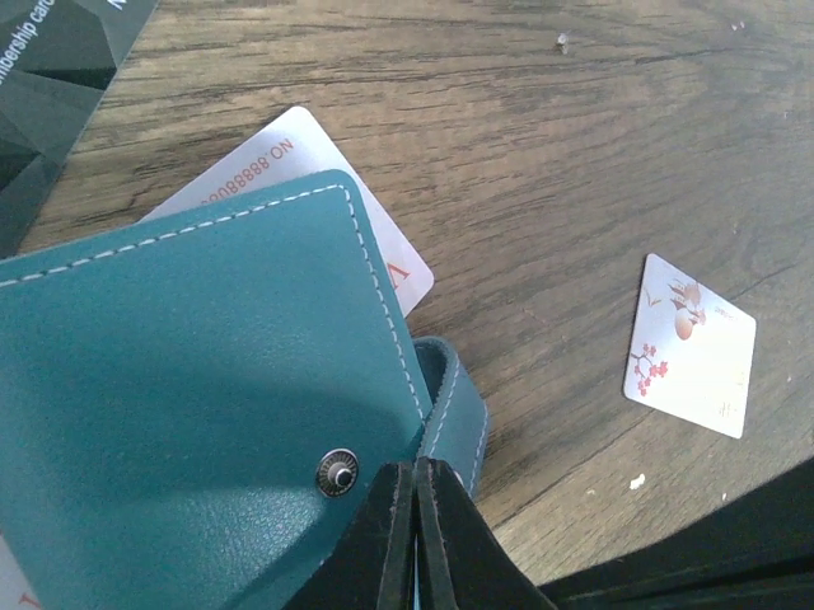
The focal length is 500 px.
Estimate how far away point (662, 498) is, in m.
0.18
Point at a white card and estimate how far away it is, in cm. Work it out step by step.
Pixel: (693, 339)
Opposite edges: (681, 417), (705, 287)
Size in pixels = √((705 − 681)² + (417 − 287)²) = 132 px
True size ≈ 5.4 cm
Depth = focal length × true size / size in pixels = 500 × 5.4 / 132 = 20.5 cm
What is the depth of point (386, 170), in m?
0.12
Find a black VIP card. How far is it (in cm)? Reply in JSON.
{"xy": [64, 47], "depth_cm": 8.9}
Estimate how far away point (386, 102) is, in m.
0.12
